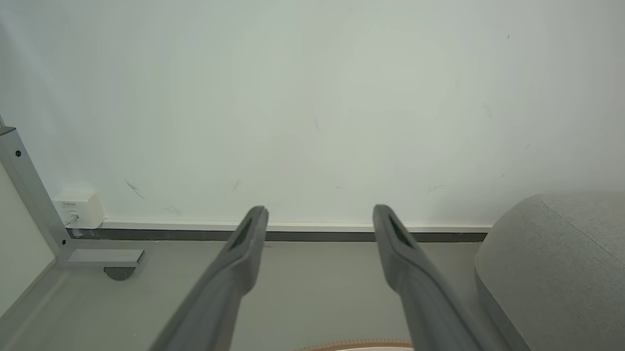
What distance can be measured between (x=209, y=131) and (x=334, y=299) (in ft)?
1.70

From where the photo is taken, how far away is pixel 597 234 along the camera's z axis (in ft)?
1.31

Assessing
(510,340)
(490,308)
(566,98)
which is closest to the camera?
(510,340)

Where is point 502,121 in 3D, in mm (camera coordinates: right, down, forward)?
(494, -140, 677)

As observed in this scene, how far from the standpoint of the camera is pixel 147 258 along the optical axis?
70.4 centimetres

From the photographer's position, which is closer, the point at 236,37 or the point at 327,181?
the point at 236,37

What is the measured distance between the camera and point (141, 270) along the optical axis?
26.15 inches

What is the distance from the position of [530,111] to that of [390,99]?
0.38m

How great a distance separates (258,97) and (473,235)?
2.603 ft

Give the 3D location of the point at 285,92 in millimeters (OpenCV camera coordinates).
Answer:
(-62, -188, 610)

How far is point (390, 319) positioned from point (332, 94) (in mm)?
551

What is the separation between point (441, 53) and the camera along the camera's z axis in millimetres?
593

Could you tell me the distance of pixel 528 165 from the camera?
74.5 cm

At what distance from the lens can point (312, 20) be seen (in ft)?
1.80

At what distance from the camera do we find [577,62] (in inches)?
24.27

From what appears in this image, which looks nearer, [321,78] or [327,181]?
[321,78]

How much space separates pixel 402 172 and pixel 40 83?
2.907 feet

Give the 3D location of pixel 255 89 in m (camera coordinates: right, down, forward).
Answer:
(-0.128, -0.194, 0.601)

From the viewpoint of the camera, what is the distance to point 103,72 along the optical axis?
56.3 cm

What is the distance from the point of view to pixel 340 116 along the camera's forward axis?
2.109 feet

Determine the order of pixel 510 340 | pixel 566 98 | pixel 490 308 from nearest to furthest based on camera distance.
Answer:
1. pixel 510 340
2. pixel 490 308
3. pixel 566 98

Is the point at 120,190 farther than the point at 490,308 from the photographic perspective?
Yes

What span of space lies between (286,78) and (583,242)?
632 millimetres
